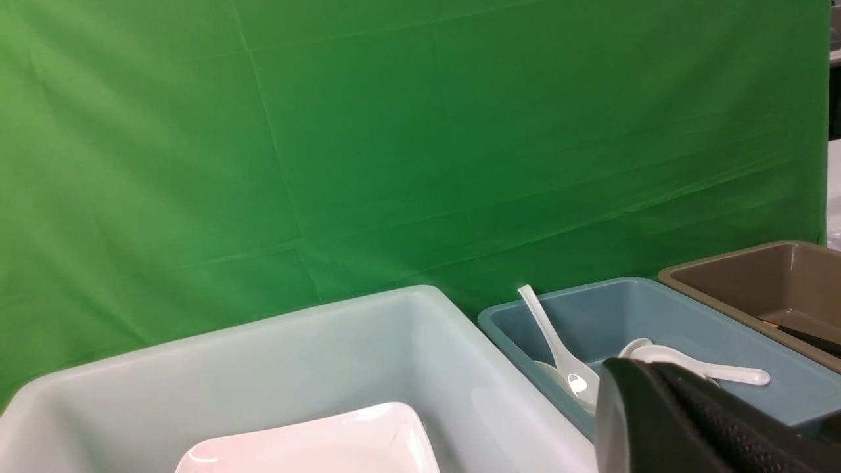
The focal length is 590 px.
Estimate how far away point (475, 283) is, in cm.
69.0
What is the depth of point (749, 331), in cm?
59.5
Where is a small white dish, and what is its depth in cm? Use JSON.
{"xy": [366, 441], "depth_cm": 58.6}
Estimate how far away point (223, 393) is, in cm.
59.3
